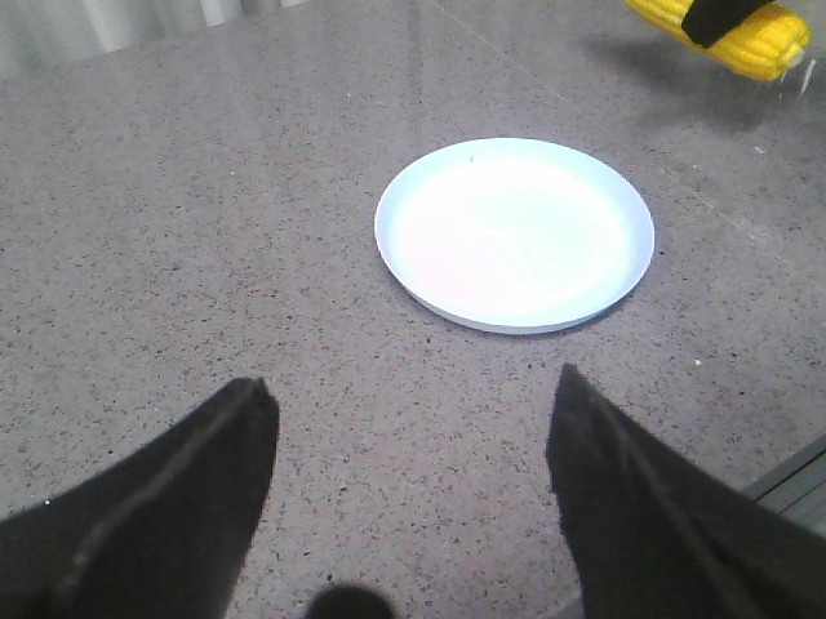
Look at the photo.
the plate width (real): 18.1 centimeters.
the plate range from camera: 43.4 centimeters.
